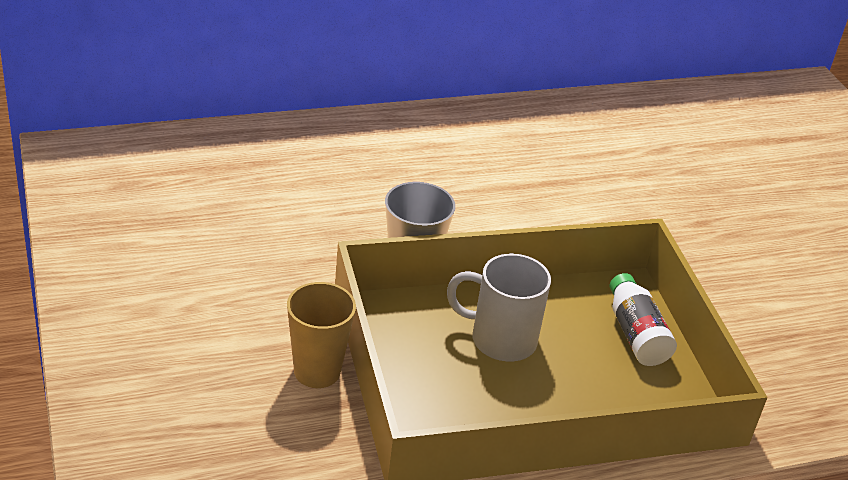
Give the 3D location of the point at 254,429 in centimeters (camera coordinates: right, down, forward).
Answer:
(-17.6, 19.6, 131.0)

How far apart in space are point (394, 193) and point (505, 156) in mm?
276

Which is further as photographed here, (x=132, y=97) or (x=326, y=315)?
(x=132, y=97)

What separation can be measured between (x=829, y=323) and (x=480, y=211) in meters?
0.452

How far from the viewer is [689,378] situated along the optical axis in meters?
1.429

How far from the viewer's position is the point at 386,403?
125.5cm

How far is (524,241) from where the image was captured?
149.8 cm

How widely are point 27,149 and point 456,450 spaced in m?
0.746

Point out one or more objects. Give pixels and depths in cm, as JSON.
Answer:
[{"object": "bottle", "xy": [641, 321], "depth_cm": 142.9}]

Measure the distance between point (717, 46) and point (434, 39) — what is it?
461mm

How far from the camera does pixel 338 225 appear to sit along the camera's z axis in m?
1.584

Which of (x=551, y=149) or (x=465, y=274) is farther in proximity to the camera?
(x=551, y=149)

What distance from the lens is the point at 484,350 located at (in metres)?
1.424

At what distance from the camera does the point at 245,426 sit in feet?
4.306

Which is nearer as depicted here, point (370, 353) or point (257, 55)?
point (370, 353)

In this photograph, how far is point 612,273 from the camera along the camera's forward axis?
5.116 feet

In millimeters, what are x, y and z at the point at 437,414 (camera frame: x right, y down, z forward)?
(14, 186, 1348)

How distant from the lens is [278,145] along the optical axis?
170.3 cm
